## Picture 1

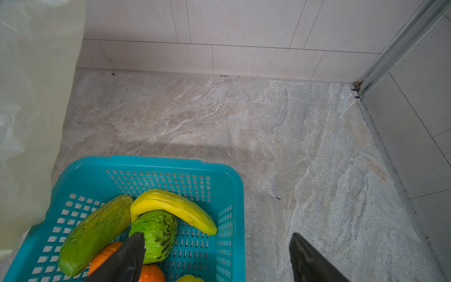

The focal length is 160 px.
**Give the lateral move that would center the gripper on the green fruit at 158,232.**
8.3 centimeters to the left.

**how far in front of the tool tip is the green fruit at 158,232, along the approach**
8.9 centimeters.

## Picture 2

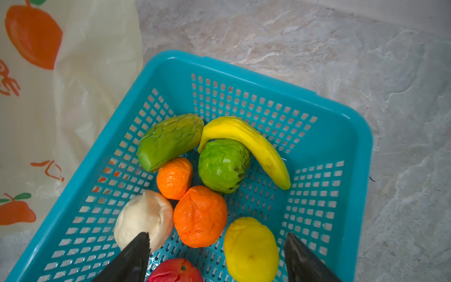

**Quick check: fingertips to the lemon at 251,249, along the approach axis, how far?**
4.3 centimeters.

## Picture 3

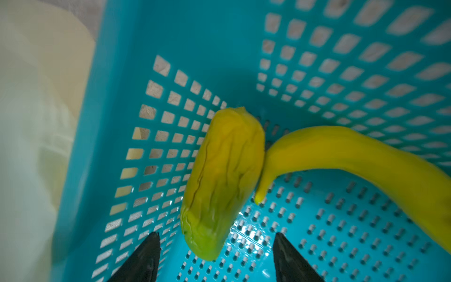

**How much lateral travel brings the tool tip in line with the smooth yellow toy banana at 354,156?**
8.9 centimeters to the right.

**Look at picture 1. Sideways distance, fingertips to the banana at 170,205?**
7.4 centimeters to the left.

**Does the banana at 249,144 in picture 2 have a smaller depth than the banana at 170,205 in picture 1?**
Yep.

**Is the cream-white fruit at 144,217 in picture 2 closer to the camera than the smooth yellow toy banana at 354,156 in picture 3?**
Nope.

